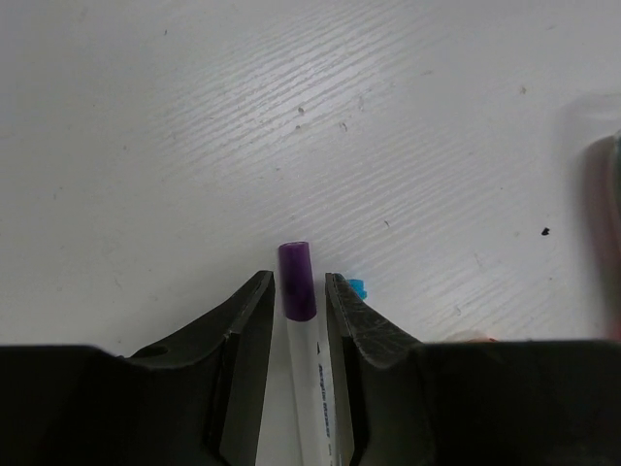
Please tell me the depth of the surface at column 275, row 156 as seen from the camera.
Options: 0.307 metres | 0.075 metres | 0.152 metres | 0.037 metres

0.152 metres

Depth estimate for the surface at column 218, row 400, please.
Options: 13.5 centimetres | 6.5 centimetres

6.5 centimetres

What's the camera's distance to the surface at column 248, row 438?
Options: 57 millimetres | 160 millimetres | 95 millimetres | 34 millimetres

95 millimetres

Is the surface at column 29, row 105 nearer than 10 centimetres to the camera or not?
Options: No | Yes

No

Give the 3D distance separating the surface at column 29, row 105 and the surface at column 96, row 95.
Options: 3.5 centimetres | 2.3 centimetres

2.3 centimetres

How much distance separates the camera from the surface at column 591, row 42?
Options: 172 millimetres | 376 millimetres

172 millimetres

